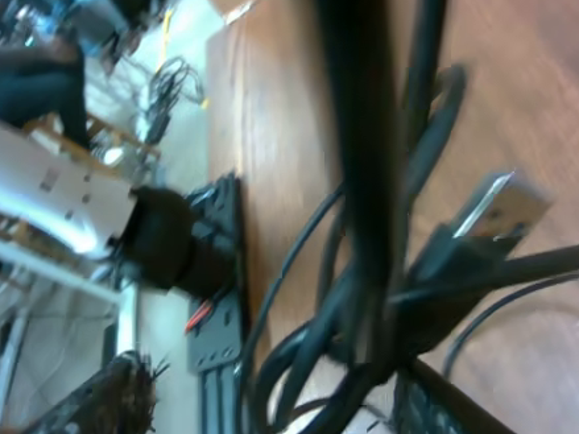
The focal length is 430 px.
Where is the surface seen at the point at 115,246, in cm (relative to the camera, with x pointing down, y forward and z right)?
(2.4, 35.6, -14.7)

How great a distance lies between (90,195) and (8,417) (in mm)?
2251

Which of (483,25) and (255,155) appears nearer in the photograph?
(483,25)

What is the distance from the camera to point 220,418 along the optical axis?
39.7cm

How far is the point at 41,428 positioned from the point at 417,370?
65 millimetres

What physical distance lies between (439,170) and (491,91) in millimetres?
99

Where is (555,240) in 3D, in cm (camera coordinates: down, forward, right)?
(1.8, 33.5, 20.7)

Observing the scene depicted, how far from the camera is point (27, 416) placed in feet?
6.278

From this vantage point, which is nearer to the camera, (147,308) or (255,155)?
(255,155)

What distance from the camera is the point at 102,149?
2.178m

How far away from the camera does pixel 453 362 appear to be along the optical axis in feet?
1.091

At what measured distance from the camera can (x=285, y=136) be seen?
571mm

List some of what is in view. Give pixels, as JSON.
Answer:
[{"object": "silvery plug", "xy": [497, 199]}]

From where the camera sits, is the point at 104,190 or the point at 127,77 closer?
the point at 104,190

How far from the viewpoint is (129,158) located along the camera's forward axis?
2.436 m

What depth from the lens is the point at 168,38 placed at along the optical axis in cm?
319.1

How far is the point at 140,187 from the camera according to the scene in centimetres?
37.6

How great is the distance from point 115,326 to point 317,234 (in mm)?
1685
